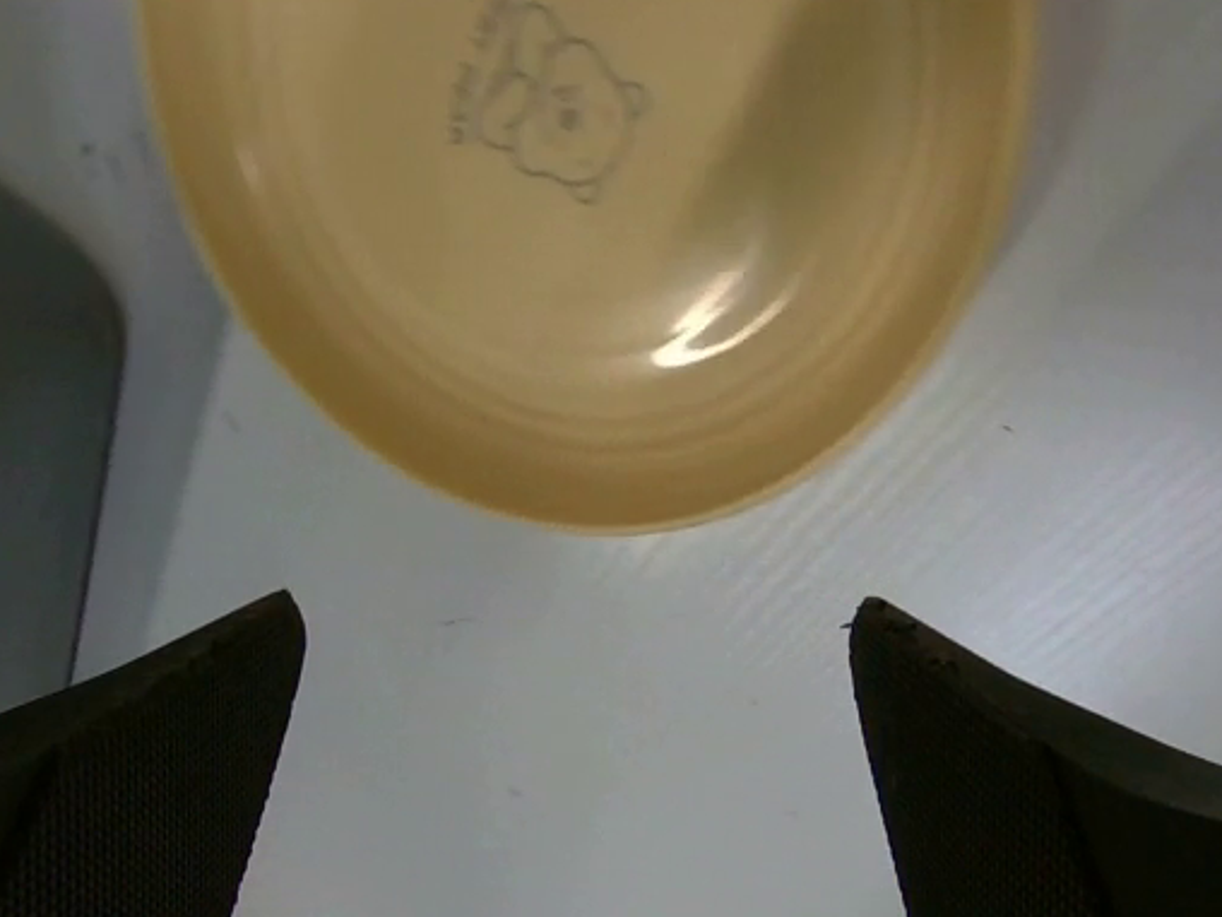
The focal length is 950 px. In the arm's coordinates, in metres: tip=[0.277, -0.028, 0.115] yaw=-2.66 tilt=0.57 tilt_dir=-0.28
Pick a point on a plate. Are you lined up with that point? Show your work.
Plate: pixel (602, 215)
Going straight down, the gripper lands at: (751, 411)
Gap right in the image ≈ -0.041 m
Gap up in the image ≈ 0.041 m
Image right, in the arm's axes = (cos(yaw), sin(yaw)) = (cos(-2.66), sin(-2.66)) = (-0.886, -0.463)
Image up, in the arm's axes = (-sin(yaw), cos(yaw)) = (0.463, -0.886)
Move = gap right × image right + gap up × image up = -0.041 × (-0.886, -0.463) + 0.041 × (0.463, -0.886) = (0.055, -0.017) m
Target = tip + move = (0.277, -0.028) + (0.055, -0.017) = (0.332, -0.045) m
Length of the move = √(0.055² + (-0.017)²) = 0.058 m
Lined up (within 0.02 m)? 0.058 ≥ 0.02, so no
